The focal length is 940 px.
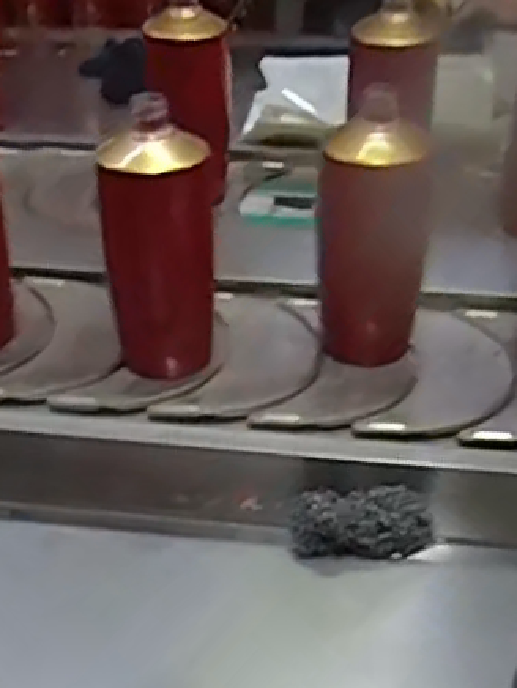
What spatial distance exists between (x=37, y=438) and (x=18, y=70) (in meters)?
0.890

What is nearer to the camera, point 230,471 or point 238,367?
point 230,471

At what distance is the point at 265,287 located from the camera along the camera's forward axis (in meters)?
0.835

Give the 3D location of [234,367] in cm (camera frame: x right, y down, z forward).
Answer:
(-2.0, 2.0, 75.4)

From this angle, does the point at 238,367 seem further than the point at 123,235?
Yes

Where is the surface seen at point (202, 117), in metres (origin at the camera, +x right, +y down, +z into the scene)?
(-0.054, -0.213, 0.924)

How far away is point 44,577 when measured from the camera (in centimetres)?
59.3

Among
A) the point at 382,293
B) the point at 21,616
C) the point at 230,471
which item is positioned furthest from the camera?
the point at 382,293

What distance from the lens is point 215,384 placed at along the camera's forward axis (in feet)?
2.413

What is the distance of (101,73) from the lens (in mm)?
1320

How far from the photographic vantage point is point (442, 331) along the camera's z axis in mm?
772

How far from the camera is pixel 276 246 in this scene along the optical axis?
0.961 m

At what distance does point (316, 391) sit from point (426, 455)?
0.342 ft

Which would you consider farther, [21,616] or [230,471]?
[230,471]

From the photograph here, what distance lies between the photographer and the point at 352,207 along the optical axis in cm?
72.9

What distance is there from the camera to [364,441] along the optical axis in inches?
25.97

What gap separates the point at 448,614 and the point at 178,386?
0.271 meters

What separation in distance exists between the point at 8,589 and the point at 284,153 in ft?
2.017

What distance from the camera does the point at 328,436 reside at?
664 mm

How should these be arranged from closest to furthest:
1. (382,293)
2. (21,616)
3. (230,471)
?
(21,616) → (230,471) → (382,293)

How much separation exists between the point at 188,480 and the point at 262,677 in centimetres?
16.7

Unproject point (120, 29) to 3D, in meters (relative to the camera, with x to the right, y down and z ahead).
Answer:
(-0.216, -0.486, 1.527)

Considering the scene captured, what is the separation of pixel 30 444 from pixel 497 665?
1.176ft
